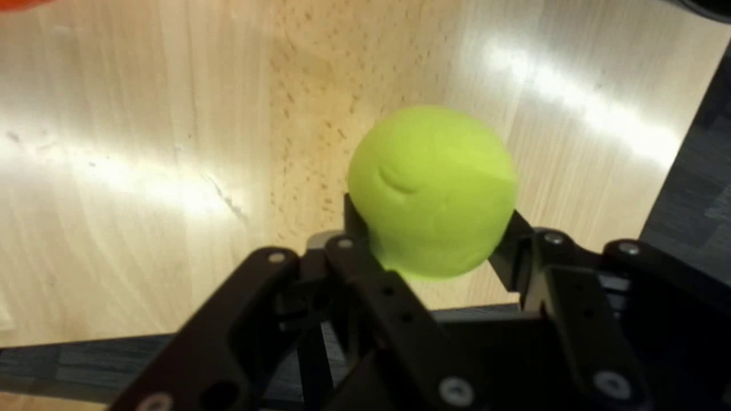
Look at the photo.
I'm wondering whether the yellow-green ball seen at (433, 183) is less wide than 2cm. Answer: no
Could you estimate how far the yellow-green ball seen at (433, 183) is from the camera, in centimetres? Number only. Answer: 12.2
